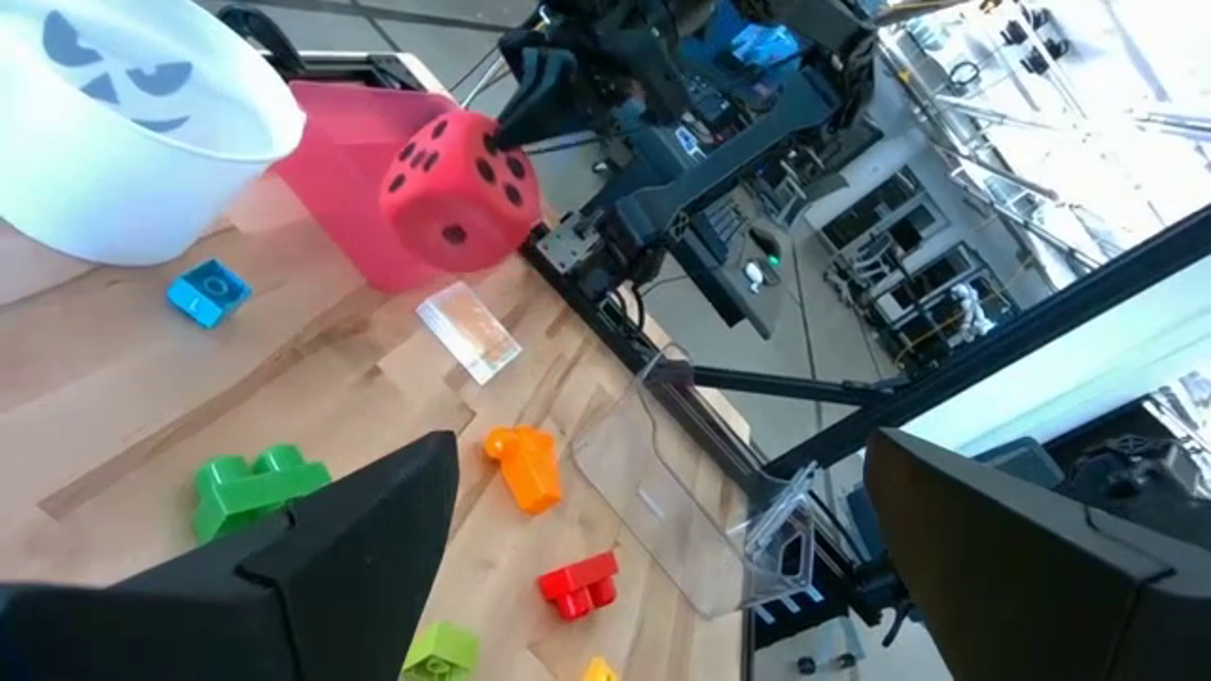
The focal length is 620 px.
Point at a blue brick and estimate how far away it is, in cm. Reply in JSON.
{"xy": [209, 292], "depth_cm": 38.2}
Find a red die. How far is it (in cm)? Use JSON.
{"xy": [460, 186], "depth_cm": 38.1}
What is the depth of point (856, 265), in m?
5.046
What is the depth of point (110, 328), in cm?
34.7
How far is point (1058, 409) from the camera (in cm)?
357.0
